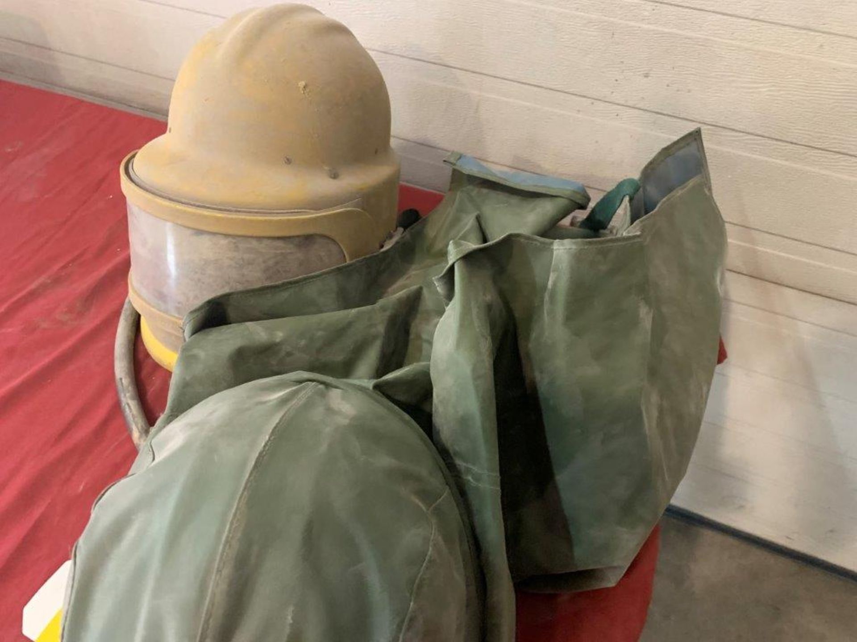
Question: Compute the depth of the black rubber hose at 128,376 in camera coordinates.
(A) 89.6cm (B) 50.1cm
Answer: A

